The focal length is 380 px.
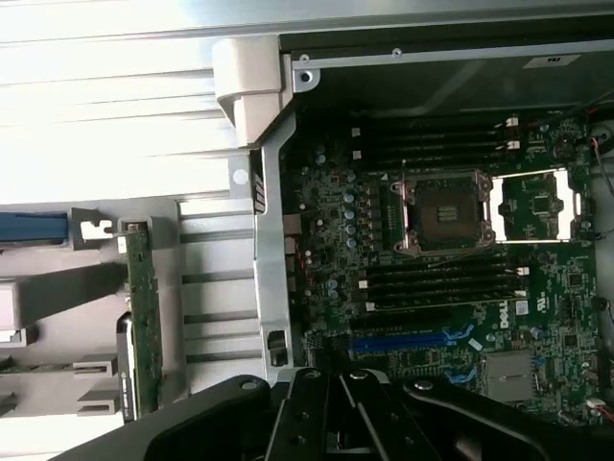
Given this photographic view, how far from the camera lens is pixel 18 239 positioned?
268 mm

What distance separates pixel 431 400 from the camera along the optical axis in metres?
0.10

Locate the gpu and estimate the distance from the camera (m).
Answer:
(143,317), 0.305 m

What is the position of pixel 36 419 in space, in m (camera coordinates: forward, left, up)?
(0.372, 0.268, -0.183)

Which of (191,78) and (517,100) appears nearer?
(517,100)

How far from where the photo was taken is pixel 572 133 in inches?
13.99

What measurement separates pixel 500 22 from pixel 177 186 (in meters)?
0.29

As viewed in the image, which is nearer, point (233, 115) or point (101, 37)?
point (233, 115)

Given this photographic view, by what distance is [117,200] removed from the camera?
363mm

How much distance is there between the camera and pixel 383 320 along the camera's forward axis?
0.35 meters

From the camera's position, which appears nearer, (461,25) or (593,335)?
(461,25)

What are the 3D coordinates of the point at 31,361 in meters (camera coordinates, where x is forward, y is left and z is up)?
(0.362, 0.267, -0.123)

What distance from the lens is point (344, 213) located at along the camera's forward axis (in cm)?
35.1

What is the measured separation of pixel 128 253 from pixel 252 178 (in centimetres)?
13.2

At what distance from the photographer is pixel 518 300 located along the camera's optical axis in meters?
0.36

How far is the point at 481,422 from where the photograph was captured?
85 mm

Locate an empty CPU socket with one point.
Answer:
[446,211]

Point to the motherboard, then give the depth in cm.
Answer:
(440, 278), 35.3 cm

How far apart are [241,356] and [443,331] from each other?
196 millimetres

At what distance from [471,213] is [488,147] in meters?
0.06
